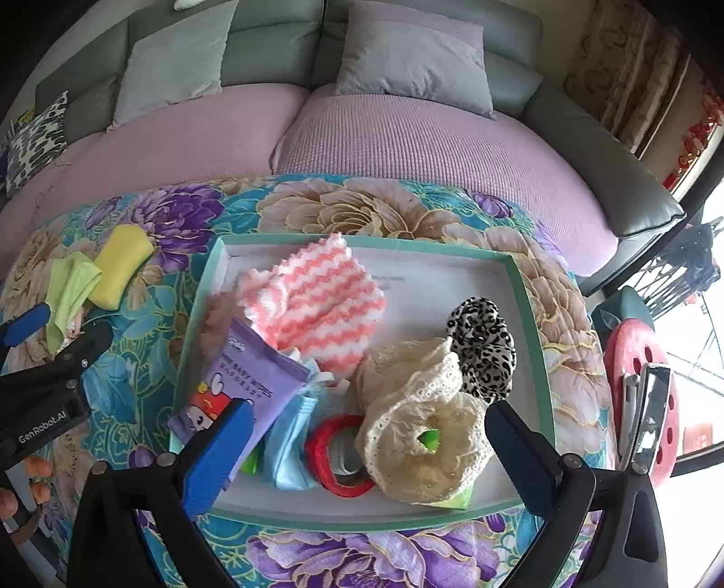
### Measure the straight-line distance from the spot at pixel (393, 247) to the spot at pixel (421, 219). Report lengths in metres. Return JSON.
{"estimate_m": 0.087}

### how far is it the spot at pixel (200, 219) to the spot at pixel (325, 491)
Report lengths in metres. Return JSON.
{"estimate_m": 0.312}

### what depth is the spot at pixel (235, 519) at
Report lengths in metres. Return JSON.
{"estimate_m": 0.135}

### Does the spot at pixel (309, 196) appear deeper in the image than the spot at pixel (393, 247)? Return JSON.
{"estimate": true}

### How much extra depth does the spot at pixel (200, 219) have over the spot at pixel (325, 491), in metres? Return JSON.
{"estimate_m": 0.098}

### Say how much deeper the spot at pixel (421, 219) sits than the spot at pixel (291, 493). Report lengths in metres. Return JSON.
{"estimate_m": 0.136}

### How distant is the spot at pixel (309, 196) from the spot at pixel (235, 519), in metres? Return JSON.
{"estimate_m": 0.327}

